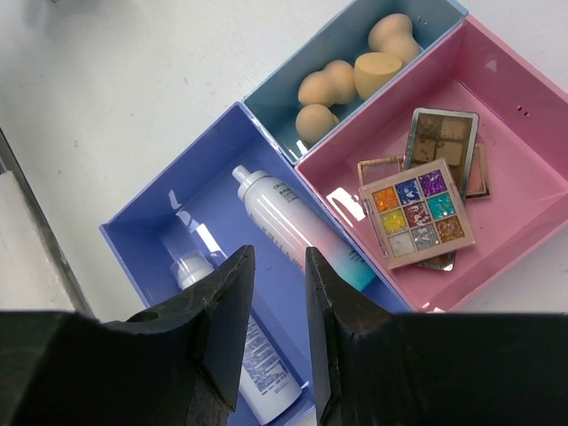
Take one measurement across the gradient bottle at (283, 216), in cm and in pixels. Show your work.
Real span ≈ 15.1 cm
Endpoints: (234, 169), (357, 288)
Apparent span = √((357 − 234)² + (288 − 169)²) = 171 px
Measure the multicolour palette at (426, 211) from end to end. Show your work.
Real span ≈ 6.9 cm
Endpoints: (376, 230), (461, 199)
Apparent span = √((461 − 376)² + (230 − 199)²) = 90 px
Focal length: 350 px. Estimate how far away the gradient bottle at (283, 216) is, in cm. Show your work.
Distance = focal length × real span / apparent span = 350 × 15.1 / 171 = 30.9 cm
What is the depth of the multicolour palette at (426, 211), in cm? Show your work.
Distance = focal length × real span / apparent span = 350 × 6.9 / 90 = 26.8 cm
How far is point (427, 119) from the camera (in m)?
0.29
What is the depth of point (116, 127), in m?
0.41
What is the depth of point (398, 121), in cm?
31.8
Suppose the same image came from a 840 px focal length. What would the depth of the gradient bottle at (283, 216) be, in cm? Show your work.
Distance = focal length × real span / apparent span = 840 × 15.1 / 171 = 74.2 cm
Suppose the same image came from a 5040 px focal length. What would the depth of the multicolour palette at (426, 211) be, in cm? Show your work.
Distance = focal length × real span / apparent span = 5040 × 6.9 / 90 = 386.4 cm
